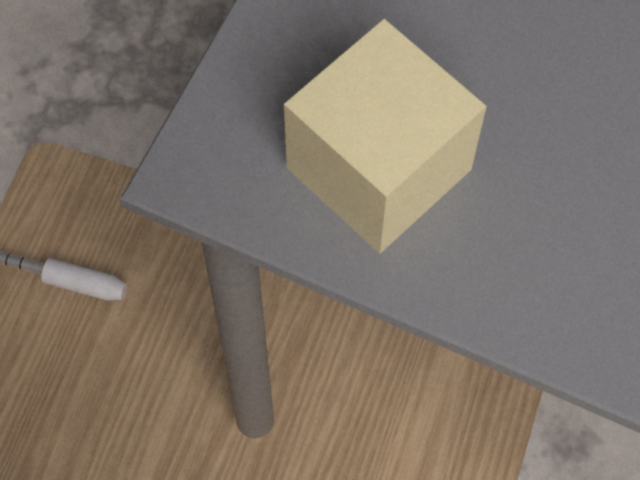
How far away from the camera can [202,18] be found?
0.752 metres

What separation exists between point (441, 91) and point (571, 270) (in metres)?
0.068

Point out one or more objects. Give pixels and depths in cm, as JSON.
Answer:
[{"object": "plug", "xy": [70, 276], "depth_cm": 67.5}]

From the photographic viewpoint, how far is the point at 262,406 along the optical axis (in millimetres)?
612

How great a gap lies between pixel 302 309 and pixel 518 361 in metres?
0.302

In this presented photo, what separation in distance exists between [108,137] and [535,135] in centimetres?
35.5

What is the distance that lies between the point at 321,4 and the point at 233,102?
4.5 centimetres

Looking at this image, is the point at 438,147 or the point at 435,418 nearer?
the point at 438,147

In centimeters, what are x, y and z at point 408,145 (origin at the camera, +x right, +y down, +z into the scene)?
(2.4, -2.6, 37.0)

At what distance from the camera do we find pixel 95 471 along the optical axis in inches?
25.56

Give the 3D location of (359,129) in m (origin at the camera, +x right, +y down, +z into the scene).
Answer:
(0.011, -0.030, 0.372)

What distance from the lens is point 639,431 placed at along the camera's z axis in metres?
0.385

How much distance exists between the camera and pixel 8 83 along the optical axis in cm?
73.6

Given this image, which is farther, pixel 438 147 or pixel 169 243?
pixel 169 243

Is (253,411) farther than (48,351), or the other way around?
(48,351)

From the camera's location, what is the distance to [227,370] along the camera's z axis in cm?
57.3

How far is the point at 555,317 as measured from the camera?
0.393 m

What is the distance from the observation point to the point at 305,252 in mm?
401
